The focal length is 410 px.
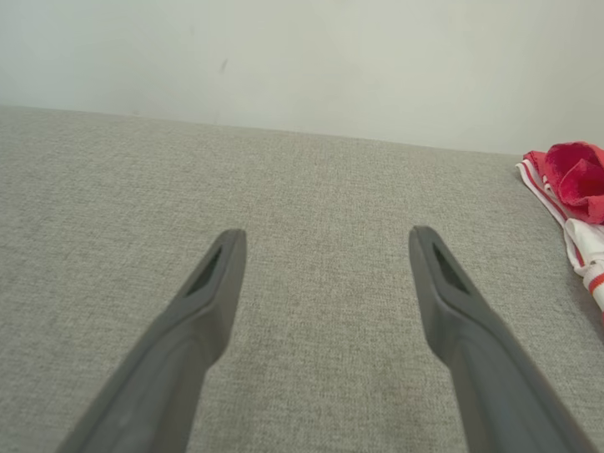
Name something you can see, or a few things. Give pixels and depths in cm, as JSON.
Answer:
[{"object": "pale wall", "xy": [341, 7], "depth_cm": 42.6}]

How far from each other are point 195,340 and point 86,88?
0.532 metres

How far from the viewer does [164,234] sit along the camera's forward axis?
20.7cm

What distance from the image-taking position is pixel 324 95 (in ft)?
1.575

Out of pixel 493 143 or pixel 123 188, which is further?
pixel 493 143

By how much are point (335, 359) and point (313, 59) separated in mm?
388

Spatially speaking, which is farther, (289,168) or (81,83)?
(81,83)

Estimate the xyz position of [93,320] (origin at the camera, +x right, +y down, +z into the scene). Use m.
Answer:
(-0.080, 0.036, 0.164)

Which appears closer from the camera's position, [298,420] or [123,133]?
[298,420]

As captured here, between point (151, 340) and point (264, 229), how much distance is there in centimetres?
13.8

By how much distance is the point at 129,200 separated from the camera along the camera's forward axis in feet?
0.755

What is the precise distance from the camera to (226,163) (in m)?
0.276

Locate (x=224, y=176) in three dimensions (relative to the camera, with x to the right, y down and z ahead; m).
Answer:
(-0.047, -0.031, 0.260)

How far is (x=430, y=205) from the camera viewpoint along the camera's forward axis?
0.802 feet

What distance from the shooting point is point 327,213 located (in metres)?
0.230

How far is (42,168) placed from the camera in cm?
25.5

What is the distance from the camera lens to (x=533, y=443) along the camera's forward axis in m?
0.057

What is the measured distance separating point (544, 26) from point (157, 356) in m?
0.491
